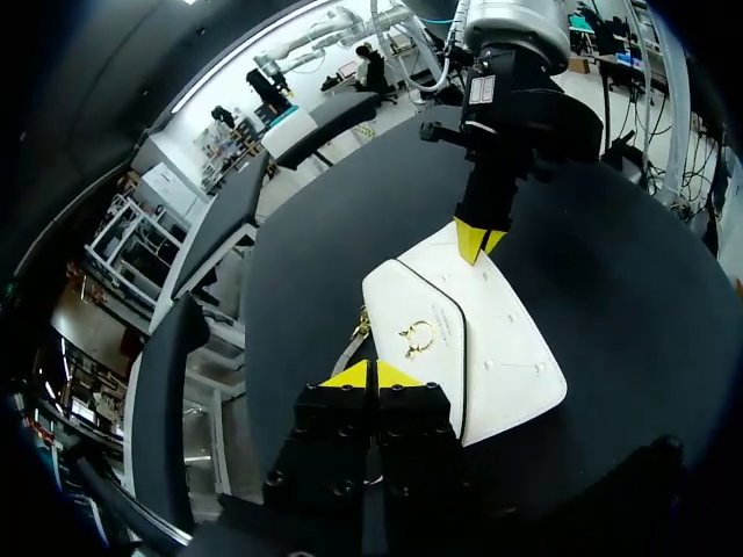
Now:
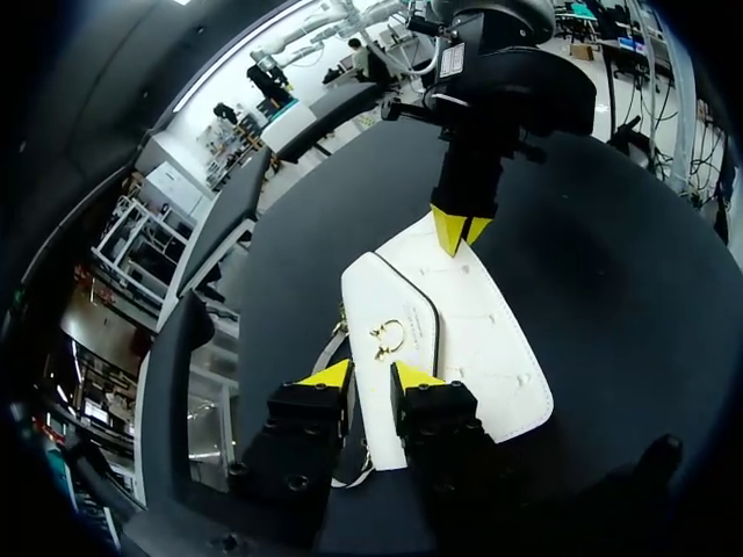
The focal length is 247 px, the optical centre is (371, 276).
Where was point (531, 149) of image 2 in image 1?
[541, 171]
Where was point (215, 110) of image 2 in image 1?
[213, 113]
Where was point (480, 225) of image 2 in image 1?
[496, 237]
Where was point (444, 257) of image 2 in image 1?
[463, 264]
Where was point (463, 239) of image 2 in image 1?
[482, 249]
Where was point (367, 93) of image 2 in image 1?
[368, 103]
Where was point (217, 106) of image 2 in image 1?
[215, 109]
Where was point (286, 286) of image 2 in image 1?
[296, 290]
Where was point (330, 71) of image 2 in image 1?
[328, 78]
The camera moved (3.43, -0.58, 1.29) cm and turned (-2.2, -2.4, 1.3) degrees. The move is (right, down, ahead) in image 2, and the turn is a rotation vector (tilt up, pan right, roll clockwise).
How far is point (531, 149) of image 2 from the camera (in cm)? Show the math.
Match in image 1: (541, 171)
Lens distortion: too large to triangulate
Depth by eye ≈ 15.6 cm
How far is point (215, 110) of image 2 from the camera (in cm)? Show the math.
Match in image 1: (213, 113)
Lens distortion: too large to triangulate
Depth by eye ≈ 320.3 cm
